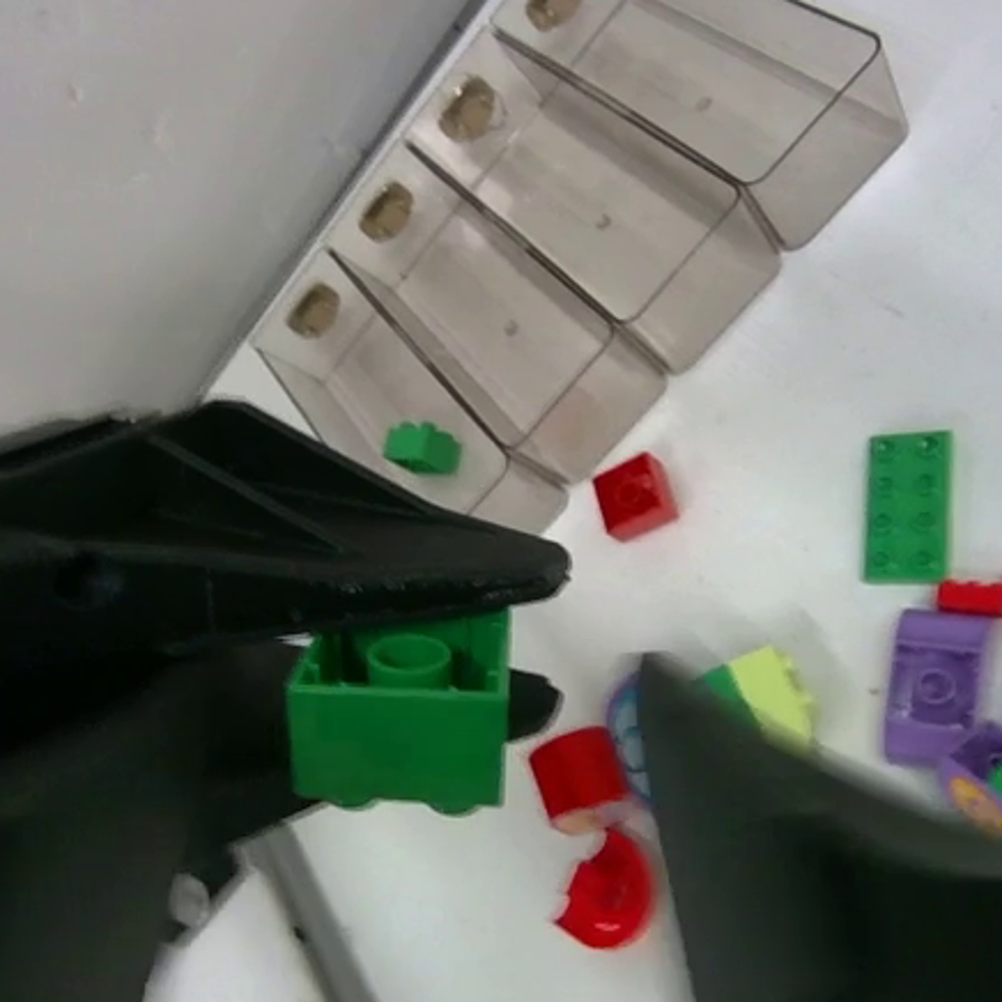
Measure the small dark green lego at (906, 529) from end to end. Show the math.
Real size ~ 6.1 cm
Opposite edges: (905, 581), (909, 436)
Size in the image = sqrt((909 - 905)**2 + (581 - 436)**2) = 145 px
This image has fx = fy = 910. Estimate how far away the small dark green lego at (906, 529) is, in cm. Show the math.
Distance from the camera = focal length * real size / size in the image = 910 * 6.1 / 145 = 38.3 cm
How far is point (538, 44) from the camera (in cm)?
54.5
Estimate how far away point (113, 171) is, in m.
0.656
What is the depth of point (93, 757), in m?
0.100
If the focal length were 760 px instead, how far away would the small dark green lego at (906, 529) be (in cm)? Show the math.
Distance from the camera = focal length * real size / size in the image = 760 * 6.1 / 145 = 32.0 cm
